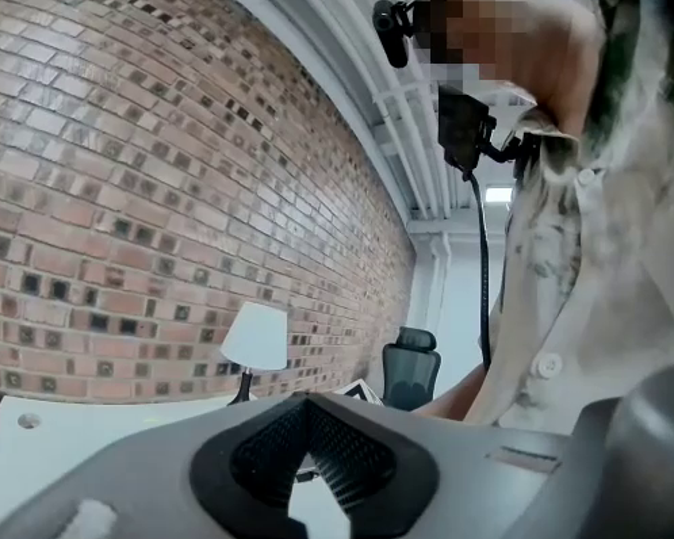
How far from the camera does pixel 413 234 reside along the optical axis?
2632mm

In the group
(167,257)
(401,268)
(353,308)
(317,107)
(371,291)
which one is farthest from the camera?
(401,268)

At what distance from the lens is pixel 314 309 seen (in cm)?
98.3

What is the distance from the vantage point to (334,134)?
1098 mm

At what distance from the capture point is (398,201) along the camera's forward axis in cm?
216.7

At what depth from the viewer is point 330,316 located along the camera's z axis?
1115mm

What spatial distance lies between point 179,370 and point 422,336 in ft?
5.038

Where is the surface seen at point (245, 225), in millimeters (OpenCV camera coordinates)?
(-299, -154, 637)

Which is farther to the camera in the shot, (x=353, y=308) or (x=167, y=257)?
(x=353, y=308)

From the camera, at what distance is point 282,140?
75.9 cm

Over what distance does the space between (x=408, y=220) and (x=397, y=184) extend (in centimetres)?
49.0

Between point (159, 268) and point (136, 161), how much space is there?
28.4 cm

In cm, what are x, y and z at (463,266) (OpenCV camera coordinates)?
(168.6, -7.5, 259.9)

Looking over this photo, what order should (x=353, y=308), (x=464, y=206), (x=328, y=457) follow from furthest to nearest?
(x=464, y=206) > (x=353, y=308) > (x=328, y=457)

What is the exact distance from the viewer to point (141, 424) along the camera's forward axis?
0.846 ft

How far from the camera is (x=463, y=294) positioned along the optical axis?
2.490 meters

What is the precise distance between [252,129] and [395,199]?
5.590ft

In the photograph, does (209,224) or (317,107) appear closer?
(209,224)

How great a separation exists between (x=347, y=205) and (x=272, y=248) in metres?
0.644

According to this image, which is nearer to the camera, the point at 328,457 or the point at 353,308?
the point at 328,457

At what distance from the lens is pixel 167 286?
0.421m

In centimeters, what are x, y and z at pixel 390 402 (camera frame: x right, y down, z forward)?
(40.9, 92.7, 127.1)

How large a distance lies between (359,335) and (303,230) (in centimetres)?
93.3
